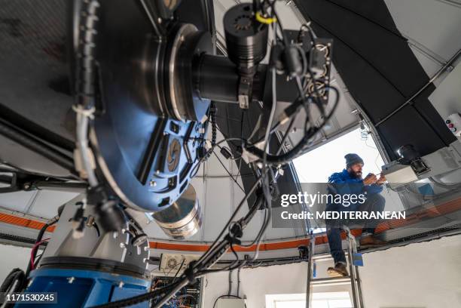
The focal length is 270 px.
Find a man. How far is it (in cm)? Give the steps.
Position in the image: (370, 204)
Endpoints: (341, 275), (361, 158)
Size in the image = √((361 − 341)² + (275 − 158)²) = 119 px
Actual size ≈ 128.4 cm
Depth = focal length × actual size ÷ size in the image = 270 × 128.4 ÷ 119 = 291.3 cm
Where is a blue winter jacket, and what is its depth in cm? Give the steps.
Position in the image: (350, 186)
Endpoints: (328, 183), (381, 191)
Size in the image = √((381 − 328)² + (191 − 183)²) = 54 px
Actual size ≈ 57.3 cm
Depth = focal length × actual size ÷ size in the image = 270 × 57.3 ÷ 54 = 286.5 cm
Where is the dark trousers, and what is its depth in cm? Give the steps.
Position in the image: (366, 225)
Endpoints: (330, 251), (382, 196)
Size in the image = √((382 − 330)² + (251 − 196)²) = 76 px
Actual size ≈ 79.3 cm
Depth = focal length × actual size ÷ size in the image = 270 × 79.3 ÷ 76 = 281.7 cm
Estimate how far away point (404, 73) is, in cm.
276.8
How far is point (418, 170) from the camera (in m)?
2.499
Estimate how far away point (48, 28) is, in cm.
101.3
